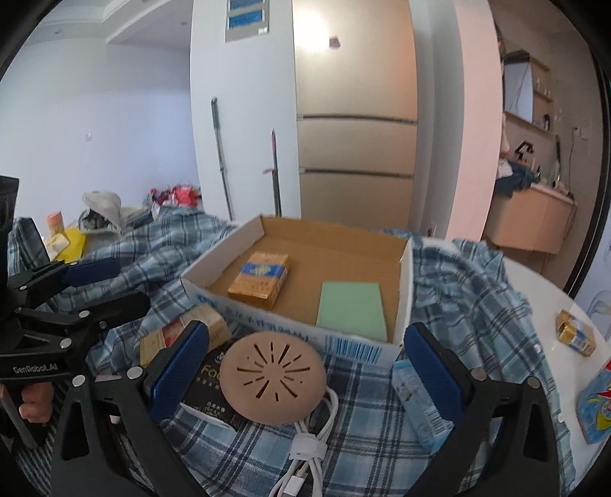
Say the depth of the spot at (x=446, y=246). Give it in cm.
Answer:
approximately 38.3 centimetres
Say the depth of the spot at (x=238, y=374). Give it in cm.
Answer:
approximately 15.0 centimetres
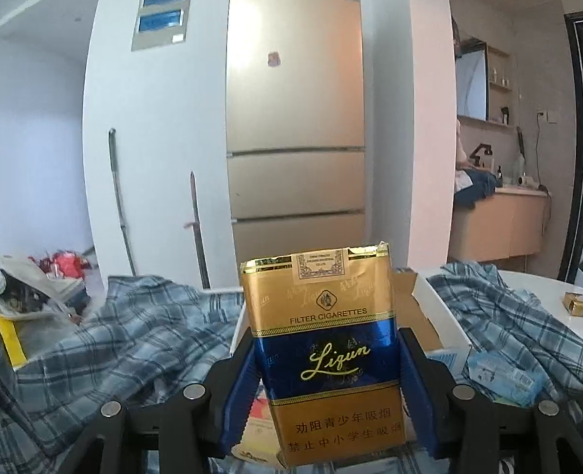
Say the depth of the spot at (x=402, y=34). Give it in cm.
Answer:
approximately 113.3 centimetres
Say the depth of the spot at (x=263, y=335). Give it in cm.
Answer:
approximately 10.4 centimetres
